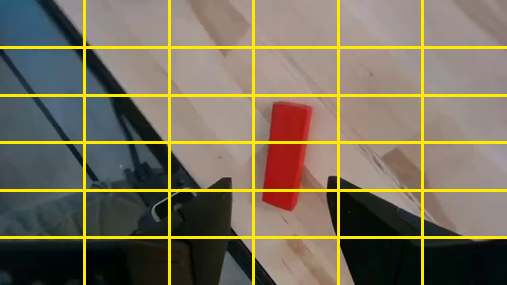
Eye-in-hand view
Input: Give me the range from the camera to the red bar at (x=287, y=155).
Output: The red bar at (x=287, y=155) has a depth from the camera of 17.8 cm.
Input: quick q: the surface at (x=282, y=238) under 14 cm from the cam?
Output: Nope.
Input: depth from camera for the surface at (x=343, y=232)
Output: The camera's distance to the surface at (x=343, y=232) comes out to 9.0 cm.
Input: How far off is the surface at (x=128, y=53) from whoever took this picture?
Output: From the lens, the surface at (x=128, y=53) is about 23.8 cm away.
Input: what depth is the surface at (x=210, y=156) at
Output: The picture puts the surface at (x=210, y=156) at a depth of 22.2 cm.
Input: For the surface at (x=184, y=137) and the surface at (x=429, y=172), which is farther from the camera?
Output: Measured from the camera, the farther of the surface at (x=184, y=137) and the surface at (x=429, y=172) is the surface at (x=184, y=137).
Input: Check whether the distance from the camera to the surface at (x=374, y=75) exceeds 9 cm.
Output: Yep.
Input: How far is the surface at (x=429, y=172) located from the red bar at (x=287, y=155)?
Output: Between the surface at (x=429, y=172) and the red bar at (x=287, y=155), the distance is 8.7 cm.
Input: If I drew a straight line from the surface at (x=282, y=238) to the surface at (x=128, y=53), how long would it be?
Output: The surface at (x=282, y=238) and the surface at (x=128, y=53) are 21.6 cm apart.
